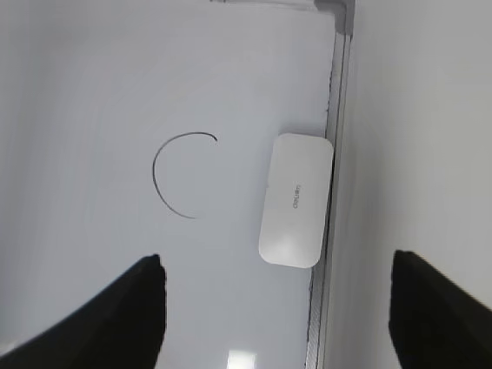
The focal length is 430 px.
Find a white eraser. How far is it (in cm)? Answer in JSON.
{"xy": [298, 186], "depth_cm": 42.3}
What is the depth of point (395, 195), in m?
0.42
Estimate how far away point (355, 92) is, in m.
0.45
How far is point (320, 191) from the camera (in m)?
0.42
